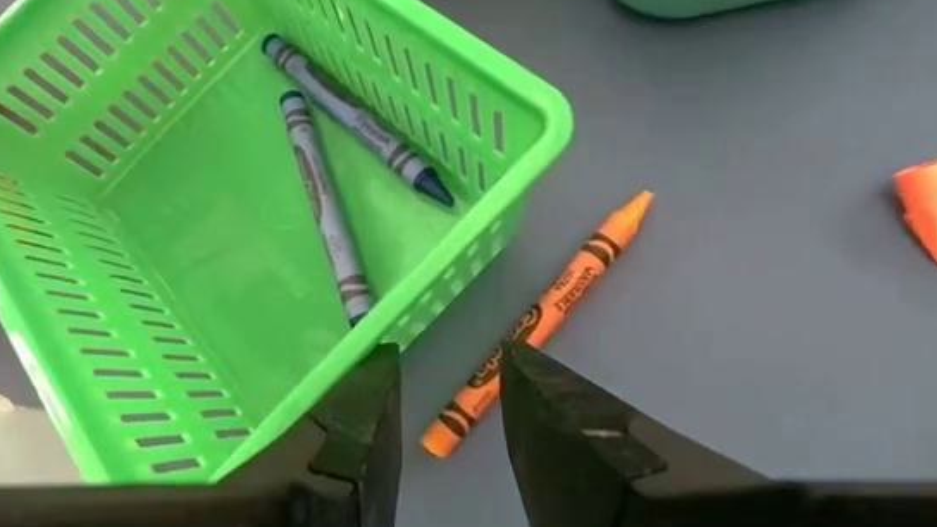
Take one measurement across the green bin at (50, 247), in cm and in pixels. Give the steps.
Physical span ≈ 12.1 cm
Opposite edges: (2, 323), (430, 9)
Apparent span = √((430 - 2)² + (323 - 9)²) = 531 px
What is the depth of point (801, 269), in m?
0.143
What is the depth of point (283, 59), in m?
0.190
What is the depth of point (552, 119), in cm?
10.8
